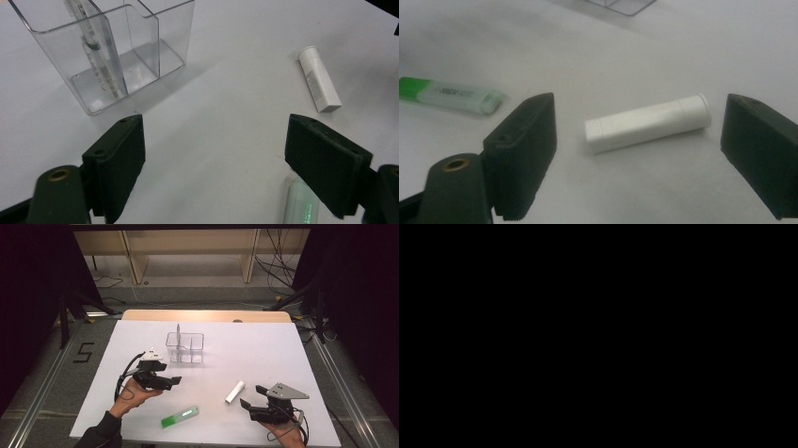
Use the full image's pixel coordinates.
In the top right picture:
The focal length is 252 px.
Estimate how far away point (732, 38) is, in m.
0.263
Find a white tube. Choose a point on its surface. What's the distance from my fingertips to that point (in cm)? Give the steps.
Where the fingertips would meet: pixel (635, 106), depth ≈ 11.2 cm
White tube: pixel (648, 122), depth ≈ 17.7 cm
Forward = object depth − fingertip depth = 17.7 − 11.2 = 6.5 cm
Right of the fingertips ≈ 1.4 cm
Down from the fingertips ≈ 1.6 cm
Distance = √(forward² + right² + down²) = √(6.5² + 1.4² + 1.6²) = 6.8 cm
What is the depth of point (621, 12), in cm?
31.7
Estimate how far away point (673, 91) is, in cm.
22.1
